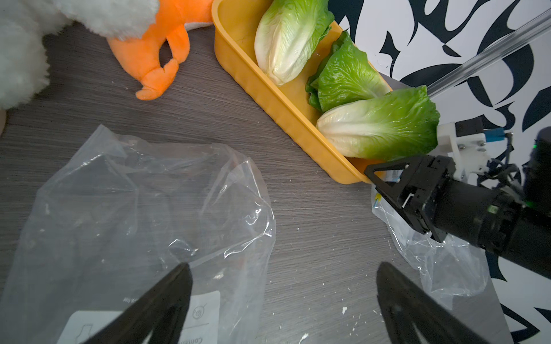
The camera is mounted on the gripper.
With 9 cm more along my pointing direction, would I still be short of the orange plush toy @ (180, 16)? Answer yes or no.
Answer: yes
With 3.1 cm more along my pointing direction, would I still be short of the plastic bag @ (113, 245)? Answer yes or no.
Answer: yes
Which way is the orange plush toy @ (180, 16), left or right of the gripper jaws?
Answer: left
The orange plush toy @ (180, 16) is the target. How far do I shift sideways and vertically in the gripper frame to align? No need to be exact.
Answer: 13 cm to the left; 14 cm up
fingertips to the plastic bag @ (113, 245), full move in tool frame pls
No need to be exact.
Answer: 16 cm to the left; 6 cm down; 7 cm forward
